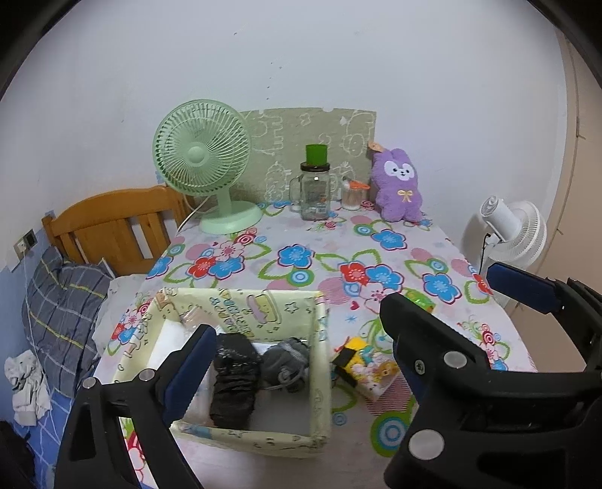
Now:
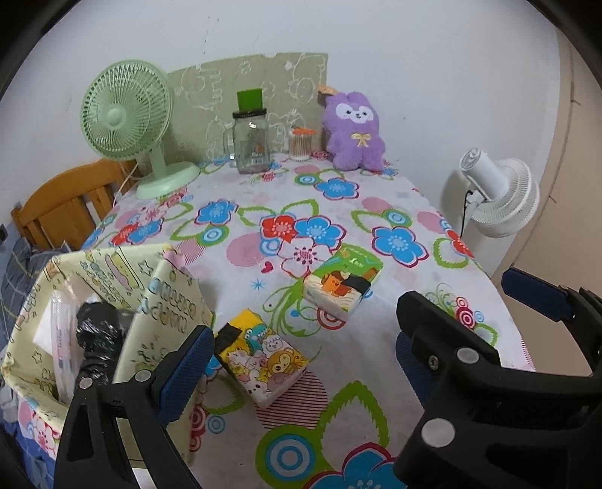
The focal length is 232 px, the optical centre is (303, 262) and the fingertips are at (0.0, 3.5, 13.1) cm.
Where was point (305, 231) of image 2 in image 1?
[375, 277]
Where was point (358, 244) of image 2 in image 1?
[414, 287]
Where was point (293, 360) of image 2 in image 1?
[393, 367]
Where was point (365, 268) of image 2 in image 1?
[426, 307]
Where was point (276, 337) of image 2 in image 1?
[379, 353]
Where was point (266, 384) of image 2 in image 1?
[379, 383]
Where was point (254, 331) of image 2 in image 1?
[365, 350]
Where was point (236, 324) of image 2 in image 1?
[351, 346]
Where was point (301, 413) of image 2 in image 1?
[397, 403]
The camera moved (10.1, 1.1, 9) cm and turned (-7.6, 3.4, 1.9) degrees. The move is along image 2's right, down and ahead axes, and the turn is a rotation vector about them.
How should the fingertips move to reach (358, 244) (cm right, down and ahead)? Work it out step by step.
In image 1: (414, 287)
Lens distortion: too large to triangulate
Depth ≈ 29.6 cm
Right of the camera = (x − centre x) × depth ÷ focal length = (358 − 303) × 29.6 ÷ 232 = 7.0 cm
Down from the camera = (y − centre y) × depth ÷ focal length = (244 − 262) × 29.6 ÷ 232 = -2.3 cm
Offset = (right, down, depth) − fingertips = (7.0, -2.3, 29.6) − (0.0, 3.5, 13.1) = (7.0, -5.8, 16.5) cm
Between the fingers? no
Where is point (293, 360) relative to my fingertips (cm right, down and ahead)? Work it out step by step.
In image 1: (393, 367)
Lens distortion: too large to triangulate
Depth ≈ 16.4 cm
Right of the camera ≈ -0.8 cm
Down from the camera ≈ 7.3 cm
Offset = (right, down, depth) − fingertips = (-0.8, 7.3, 16.4) − (0.0, 3.5, 13.1) = (-0.8, 3.8, 3.3) cm
Between the fingers? no
